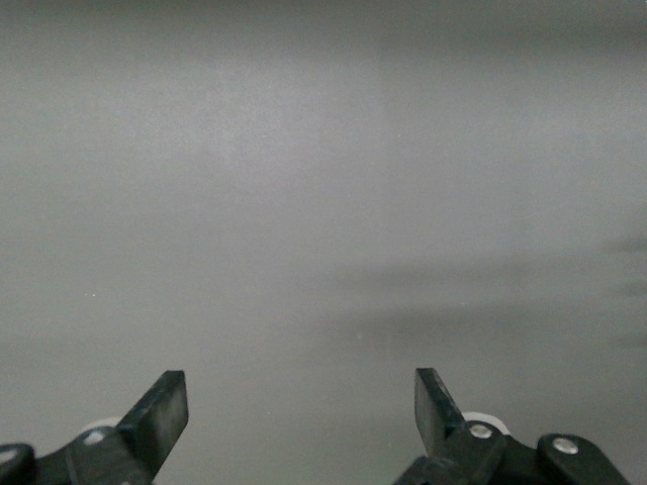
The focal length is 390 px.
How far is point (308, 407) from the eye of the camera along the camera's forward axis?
1.961ft

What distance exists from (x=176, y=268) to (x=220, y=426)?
25.8 centimetres

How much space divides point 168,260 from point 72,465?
19.32 inches

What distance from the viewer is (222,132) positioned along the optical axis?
1.725ft

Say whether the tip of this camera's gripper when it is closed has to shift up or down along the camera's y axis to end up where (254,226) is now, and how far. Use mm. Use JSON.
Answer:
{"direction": "up", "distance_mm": 90}

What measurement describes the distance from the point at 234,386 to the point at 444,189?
0.423m

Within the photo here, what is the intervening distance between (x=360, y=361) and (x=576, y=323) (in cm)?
32.5

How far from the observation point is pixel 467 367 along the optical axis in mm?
586

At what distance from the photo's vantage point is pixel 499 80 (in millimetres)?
515

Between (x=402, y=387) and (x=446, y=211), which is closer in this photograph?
(x=446, y=211)

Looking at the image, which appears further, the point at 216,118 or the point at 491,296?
the point at 491,296

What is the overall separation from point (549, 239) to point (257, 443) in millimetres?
533

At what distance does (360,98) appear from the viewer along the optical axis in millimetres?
519

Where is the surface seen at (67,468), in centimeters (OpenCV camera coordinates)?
(-6.5, 5.6, 9.8)

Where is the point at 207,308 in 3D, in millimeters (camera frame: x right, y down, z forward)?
(-173, 90, 569)

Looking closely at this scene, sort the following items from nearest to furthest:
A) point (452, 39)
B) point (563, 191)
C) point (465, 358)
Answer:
point (452, 39)
point (563, 191)
point (465, 358)

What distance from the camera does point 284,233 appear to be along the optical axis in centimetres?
55.0

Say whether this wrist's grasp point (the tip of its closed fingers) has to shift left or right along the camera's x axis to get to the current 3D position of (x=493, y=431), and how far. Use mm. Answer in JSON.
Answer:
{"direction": "right", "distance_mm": 54}

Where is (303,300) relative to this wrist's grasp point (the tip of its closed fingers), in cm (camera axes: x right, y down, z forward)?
(-2.3, 1.5, 40.3)

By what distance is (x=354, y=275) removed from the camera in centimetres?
56.1

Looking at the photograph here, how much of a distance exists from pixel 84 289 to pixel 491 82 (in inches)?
25.09

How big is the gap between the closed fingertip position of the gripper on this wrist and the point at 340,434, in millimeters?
499

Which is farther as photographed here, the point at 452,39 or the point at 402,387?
the point at 402,387

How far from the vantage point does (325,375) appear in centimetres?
58.8

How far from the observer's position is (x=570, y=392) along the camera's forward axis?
0.594m

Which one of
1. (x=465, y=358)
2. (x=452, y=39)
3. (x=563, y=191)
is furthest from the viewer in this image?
(x=465, y=358)

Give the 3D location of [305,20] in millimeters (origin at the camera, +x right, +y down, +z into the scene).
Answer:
(-27, -292, 502)
